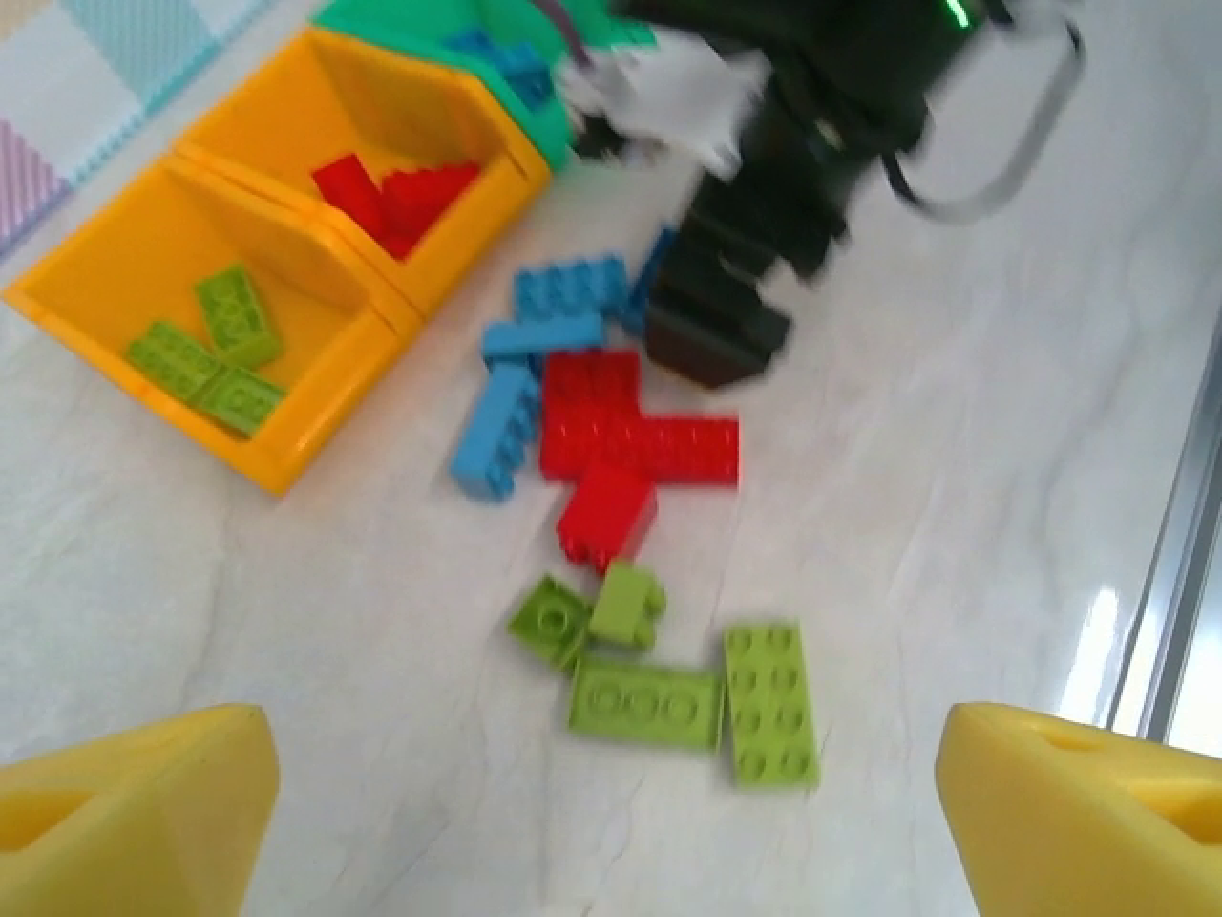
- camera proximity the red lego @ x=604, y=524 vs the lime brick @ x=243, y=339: the red lego
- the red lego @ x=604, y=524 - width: 4 cm
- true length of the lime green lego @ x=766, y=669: 6 cm
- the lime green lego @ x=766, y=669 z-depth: 30 cm
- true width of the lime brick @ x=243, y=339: 3 cm
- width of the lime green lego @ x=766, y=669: 3 cm
